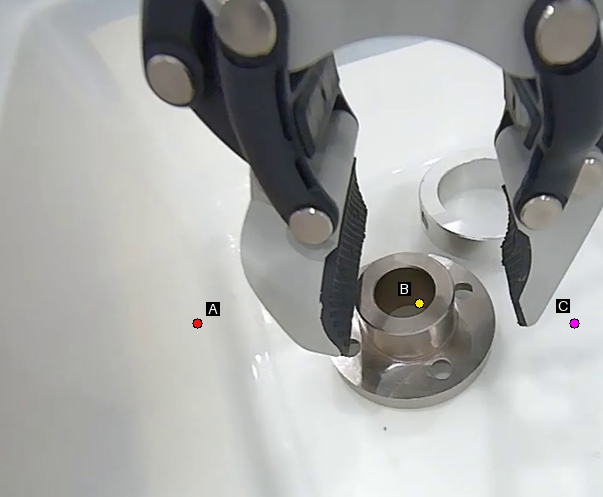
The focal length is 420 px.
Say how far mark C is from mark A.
approximately 13.5cm
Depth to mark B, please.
approximately 12.4cm
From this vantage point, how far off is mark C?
approximately 12.3cm
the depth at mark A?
approximately 16.5cm
